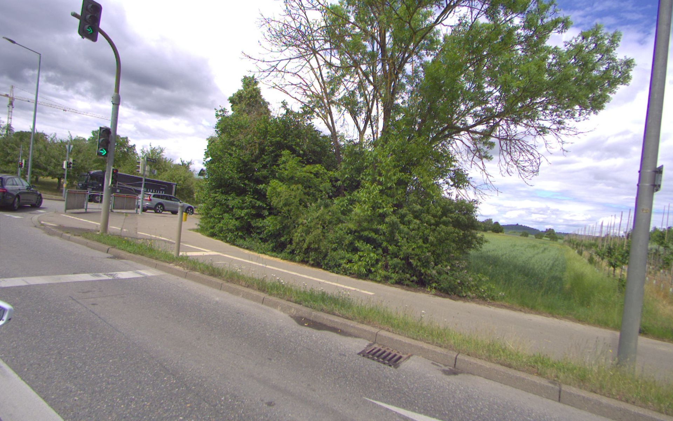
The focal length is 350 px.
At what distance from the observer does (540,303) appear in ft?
32.6

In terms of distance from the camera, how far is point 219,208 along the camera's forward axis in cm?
1440

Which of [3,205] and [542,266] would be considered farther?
[542,266]

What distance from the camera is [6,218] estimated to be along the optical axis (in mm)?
12405

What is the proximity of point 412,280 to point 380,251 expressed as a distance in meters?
1.36

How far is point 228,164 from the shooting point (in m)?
15.8

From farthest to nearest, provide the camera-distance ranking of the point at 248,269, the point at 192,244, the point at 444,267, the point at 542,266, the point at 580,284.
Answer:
the point at 542,266 > the point at 580,284 > the point at 192,244 > the point at 444,267 > the point at 248,269

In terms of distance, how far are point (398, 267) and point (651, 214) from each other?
6958 millimetres

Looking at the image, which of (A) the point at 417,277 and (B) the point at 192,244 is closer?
(A) the point at 417,277

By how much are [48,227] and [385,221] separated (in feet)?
33.3

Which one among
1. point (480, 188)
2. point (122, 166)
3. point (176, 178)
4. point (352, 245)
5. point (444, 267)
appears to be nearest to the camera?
point (444, 267)

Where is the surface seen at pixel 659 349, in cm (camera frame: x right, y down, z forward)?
(703, 272, 755)

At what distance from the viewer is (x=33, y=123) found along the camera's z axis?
2581cm

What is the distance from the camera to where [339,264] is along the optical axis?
36.9 feet

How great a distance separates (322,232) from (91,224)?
377 inches

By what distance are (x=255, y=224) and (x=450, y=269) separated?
7.25 m

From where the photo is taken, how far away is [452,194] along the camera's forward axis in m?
12.0

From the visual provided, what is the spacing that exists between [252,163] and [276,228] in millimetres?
3047

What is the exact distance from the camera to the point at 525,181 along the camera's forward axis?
1149 cm

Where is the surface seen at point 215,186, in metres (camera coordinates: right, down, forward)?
(-5.48, -1.44, 15.49)

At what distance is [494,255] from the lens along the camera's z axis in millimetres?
24517

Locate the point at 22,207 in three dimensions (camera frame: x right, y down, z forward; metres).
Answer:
(-15.54, -0.59, 17.04)

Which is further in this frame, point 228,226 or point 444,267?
point 228,226
